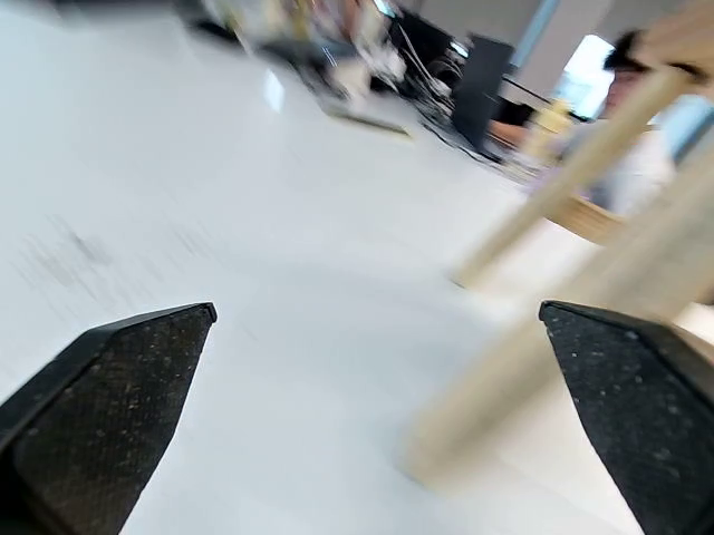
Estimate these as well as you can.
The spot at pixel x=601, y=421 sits 0.072 metres from the camera.
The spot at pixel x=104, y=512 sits 0.060 metres from the camera.
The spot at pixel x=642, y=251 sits 0.120 metres from the camera.
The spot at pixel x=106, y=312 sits 0.180 metres from the camera.
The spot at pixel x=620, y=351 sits 0.068 metres from the camera.
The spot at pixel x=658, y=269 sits 0.116 metres from the camera.
